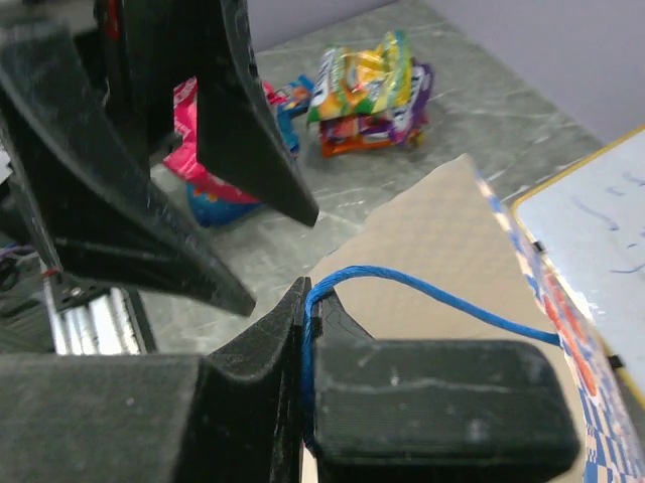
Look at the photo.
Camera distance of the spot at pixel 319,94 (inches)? About 21.7 in.
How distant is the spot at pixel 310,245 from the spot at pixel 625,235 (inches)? About 14.7 in.
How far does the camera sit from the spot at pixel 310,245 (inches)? About 21.2 in.
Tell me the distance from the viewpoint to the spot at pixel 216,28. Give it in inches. About 6.6 in.
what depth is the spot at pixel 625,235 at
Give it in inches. About 17.4 in.
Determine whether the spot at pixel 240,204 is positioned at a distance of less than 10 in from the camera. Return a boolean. False
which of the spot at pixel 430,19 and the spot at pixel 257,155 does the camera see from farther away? The spot at pixel 430,19.
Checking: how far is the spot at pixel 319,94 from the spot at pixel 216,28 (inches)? About 15.8 in.
